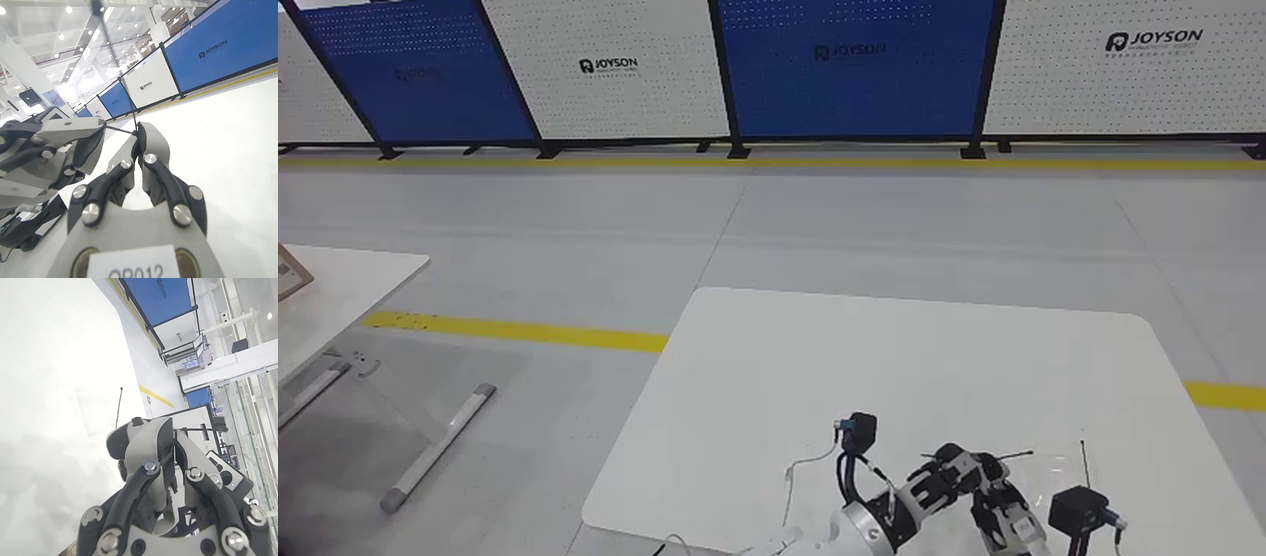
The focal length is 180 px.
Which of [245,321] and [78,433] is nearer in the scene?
[78,433]

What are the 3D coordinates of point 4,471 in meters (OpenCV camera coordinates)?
(-0.135, 0.056, 0.192)

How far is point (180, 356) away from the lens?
3420mm

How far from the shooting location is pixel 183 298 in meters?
2.484

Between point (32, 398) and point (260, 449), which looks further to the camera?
point (260, 449)

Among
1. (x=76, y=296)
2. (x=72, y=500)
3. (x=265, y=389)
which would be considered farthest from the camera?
(x=265, y=389)

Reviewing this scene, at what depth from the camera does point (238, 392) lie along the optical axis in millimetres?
4139

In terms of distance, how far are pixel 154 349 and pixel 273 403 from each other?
2.984 meters

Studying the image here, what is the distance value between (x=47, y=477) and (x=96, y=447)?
10.4 cm

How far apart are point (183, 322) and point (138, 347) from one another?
1163 mm

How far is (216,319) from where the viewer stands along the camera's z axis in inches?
155.91

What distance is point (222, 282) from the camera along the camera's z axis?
3786 millimetres

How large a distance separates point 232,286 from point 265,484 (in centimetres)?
503.2

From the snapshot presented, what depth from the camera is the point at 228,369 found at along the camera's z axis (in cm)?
302.9

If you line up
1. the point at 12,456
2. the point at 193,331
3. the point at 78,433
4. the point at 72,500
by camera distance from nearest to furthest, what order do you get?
the point at 12,456, the point at 72,500, the point at 78,433, the point at 193,331

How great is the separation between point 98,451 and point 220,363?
344.4cm

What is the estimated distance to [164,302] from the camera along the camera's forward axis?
255.2 cm

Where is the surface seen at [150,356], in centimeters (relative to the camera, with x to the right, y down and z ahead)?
(20.2, -98.4, 282.2)

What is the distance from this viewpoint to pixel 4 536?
17.0cm

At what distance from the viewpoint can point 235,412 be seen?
165.48 inches

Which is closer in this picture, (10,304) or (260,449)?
(10,304)

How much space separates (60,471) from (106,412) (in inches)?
6.50

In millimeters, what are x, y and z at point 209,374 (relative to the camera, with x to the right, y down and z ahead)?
(1428, -877, 3278)
